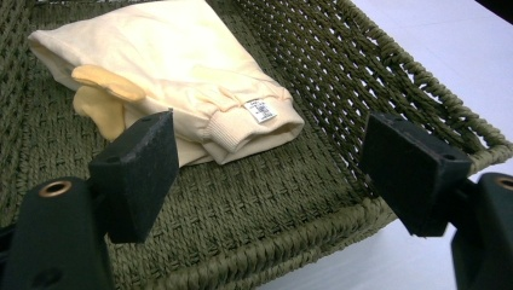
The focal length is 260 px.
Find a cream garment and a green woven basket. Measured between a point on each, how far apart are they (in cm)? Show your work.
Cream garment: pixel (162, 42), depth ≈ 23.3 cm
Green woven basket: pixel (263, 213), depth ≈ 20.8 cm
Gap across the image ≈ 17.0 cm
Depth gap = 23.3 - 20.8 = 2.5 cm
Total distance = √(gap across the image² + depth gap²) = √(17.0² + 2.5²) = 17.2 cm
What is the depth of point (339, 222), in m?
0.100
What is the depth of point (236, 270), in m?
0.085
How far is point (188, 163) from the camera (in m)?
0.213
